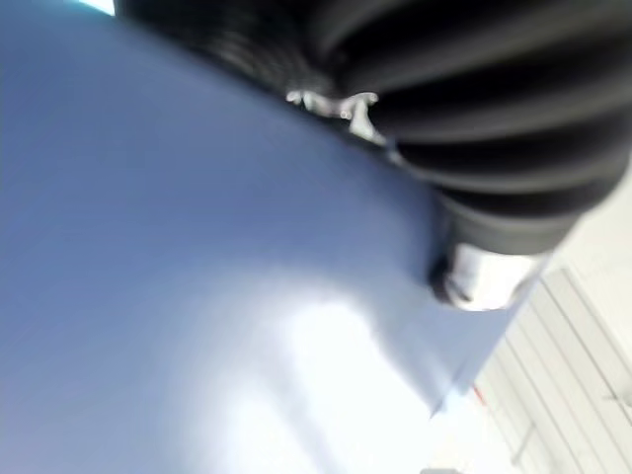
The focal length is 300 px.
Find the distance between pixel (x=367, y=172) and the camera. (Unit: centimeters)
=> Around 7.8 centimeters
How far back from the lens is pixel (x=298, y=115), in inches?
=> Around 2.5 inches
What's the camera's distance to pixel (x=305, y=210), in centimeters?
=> Around 7.4 centimeters
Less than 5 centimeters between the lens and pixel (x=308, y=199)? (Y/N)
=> N
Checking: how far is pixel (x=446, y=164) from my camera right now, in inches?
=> Around 2.2 inches
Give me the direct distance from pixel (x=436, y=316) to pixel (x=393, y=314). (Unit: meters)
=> Around 0.032 meters
